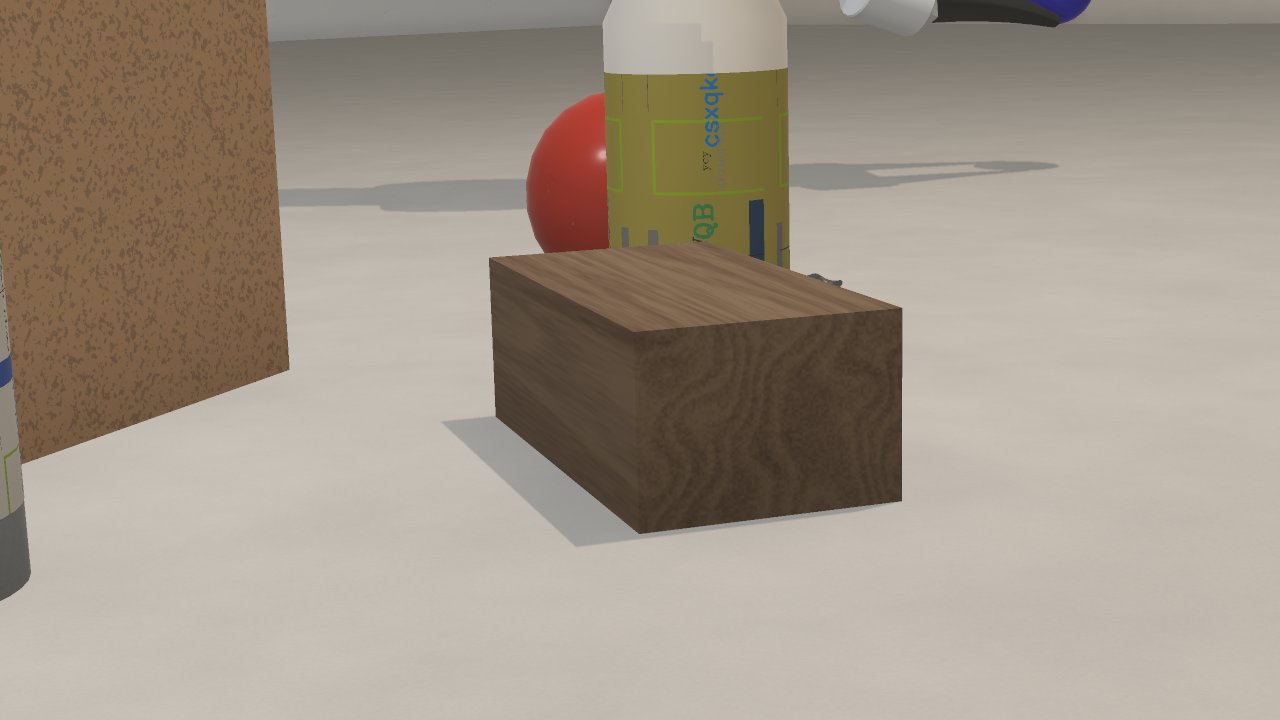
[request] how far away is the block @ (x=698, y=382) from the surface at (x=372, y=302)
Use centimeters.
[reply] Approximately 30.7 cm.
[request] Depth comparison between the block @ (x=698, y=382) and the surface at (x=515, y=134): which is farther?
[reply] The surface at (x=515, y=134).
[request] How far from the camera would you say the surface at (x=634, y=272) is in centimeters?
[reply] Approximately 44.4 cm.
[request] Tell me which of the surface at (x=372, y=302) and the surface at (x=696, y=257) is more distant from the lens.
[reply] The surface at (x=372, y=302).
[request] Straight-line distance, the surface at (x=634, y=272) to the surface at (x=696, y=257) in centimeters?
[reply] Approximately 2.6 cm.
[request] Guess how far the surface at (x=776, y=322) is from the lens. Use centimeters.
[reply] Approximately 37.9 cm.
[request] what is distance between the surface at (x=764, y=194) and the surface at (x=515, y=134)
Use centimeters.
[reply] Approximately 86.5 cm.
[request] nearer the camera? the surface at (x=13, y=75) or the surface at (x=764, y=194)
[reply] The surface at (x=13, y=75).
